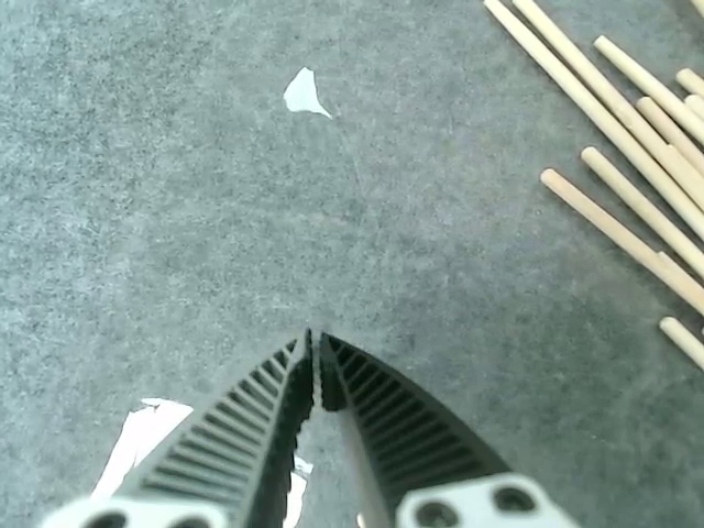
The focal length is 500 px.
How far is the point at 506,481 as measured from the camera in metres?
0.08

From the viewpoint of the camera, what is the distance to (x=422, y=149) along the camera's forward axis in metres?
0.19

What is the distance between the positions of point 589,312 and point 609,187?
4.8cm

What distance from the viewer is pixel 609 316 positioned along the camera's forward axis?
0.17 meters

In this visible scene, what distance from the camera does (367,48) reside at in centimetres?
20.3

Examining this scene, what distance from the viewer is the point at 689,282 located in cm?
16.8

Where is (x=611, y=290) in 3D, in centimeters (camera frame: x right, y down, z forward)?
(9.2, 0.9, 17.7)

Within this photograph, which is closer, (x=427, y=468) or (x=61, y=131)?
(x=427, y=468)

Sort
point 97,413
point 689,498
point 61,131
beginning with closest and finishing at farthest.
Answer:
point 689,498 < point 97,413 < point 61,131

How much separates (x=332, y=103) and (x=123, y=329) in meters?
0.12

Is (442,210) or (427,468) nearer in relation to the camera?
(427,468)

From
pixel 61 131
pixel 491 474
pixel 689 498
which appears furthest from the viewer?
pixel 61 131

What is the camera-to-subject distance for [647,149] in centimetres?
18.6

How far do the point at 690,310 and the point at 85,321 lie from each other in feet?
0.73

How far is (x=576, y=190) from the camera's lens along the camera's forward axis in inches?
7.09

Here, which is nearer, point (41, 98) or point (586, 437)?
point (586, 437)

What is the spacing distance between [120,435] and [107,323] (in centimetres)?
4.2

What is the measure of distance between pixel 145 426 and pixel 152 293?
0.05 m

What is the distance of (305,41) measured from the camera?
20.7 centimetres

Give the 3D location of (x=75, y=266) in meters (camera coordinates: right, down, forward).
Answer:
(-0.109, 0.001, 0.198)

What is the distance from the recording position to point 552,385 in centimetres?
17.3

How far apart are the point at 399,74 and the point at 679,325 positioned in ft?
0.45

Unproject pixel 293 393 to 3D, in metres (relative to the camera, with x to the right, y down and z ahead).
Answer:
(-0.012, 0.028, 0.107)
